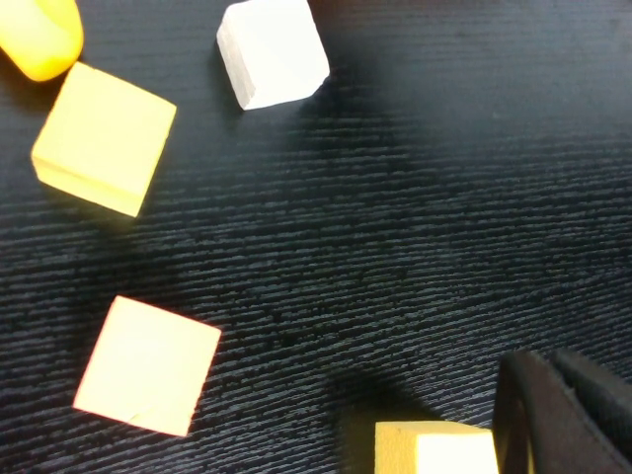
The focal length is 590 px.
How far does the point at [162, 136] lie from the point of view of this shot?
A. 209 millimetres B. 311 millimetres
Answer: A.
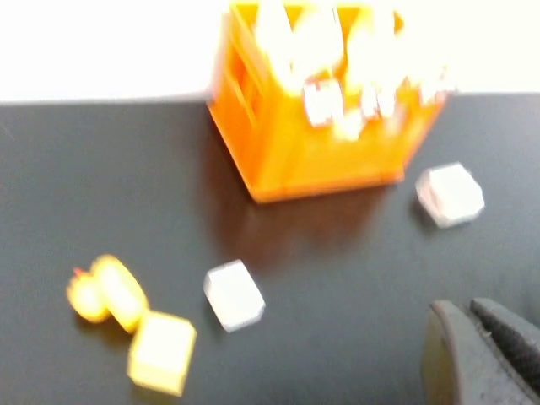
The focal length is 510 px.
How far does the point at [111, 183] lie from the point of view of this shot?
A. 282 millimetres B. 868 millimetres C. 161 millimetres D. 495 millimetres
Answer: D.
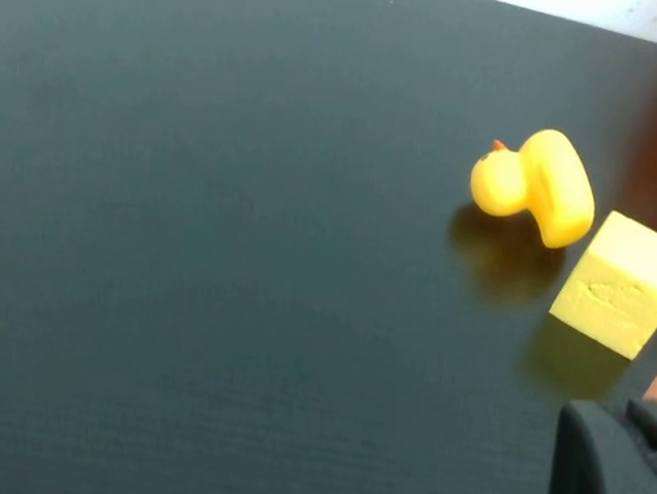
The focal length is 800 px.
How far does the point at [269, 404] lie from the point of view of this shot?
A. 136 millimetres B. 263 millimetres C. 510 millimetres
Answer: B.
